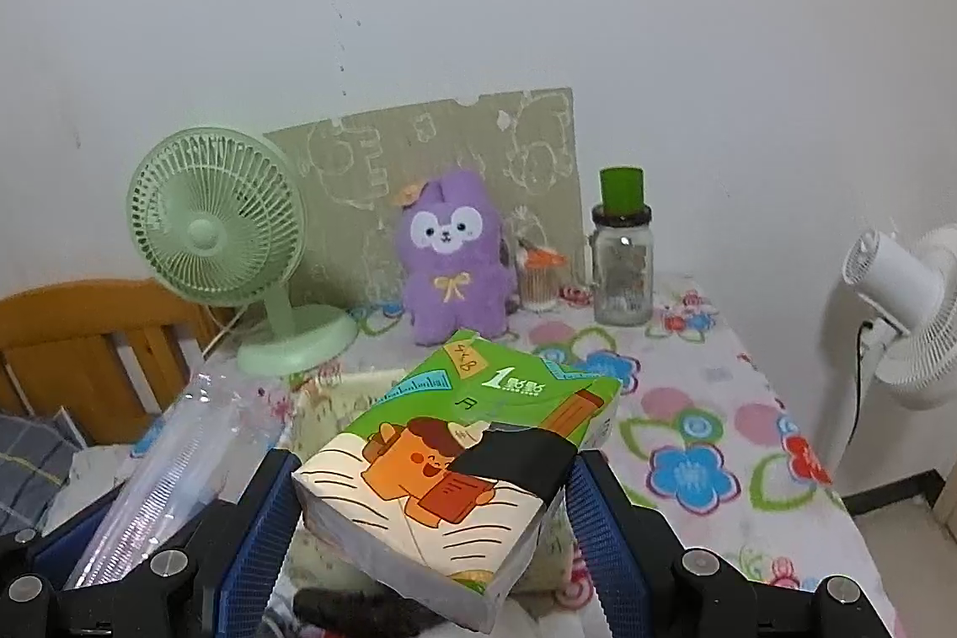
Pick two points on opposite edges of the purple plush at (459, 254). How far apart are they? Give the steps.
True size ≈ 12.5 cm
Edge pixels: (401, 262), (499, 250)
Apparent size = √((499 − 401)² + (262 − 250)²) = 99 px
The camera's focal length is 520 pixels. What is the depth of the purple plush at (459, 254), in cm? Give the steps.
Depth = focal length × true size / apparent size = 520 × 12.5 / 99 = 65.7 cm
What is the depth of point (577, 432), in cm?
11.4
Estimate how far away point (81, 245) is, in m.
0.798
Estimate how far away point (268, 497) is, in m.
0.097
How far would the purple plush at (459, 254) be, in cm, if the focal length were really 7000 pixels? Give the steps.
Depth = focal length × true size / apparent size = 7000 × 12.5 / 99 = 883.8 cm
